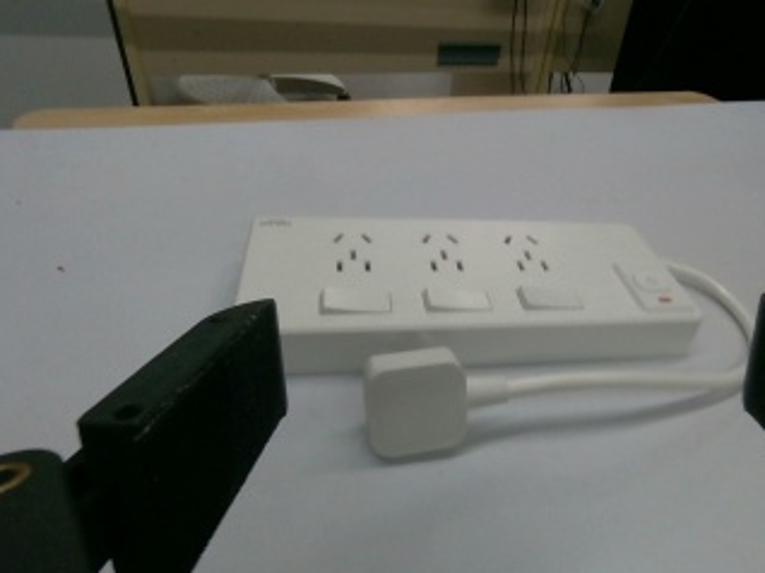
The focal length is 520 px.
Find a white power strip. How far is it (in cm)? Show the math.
Pixel: (506, 292)
Edges: (239, 294), (686, 294)
Size in the image = 686 - 239 = 447 px
Real size ≈ 20.9 cm
Depth = focal length · real size / size in the image = 520 · 20.9 / 447 = 24.3 cm
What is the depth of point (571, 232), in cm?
29.5
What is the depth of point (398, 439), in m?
0.189
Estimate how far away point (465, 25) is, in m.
1.521
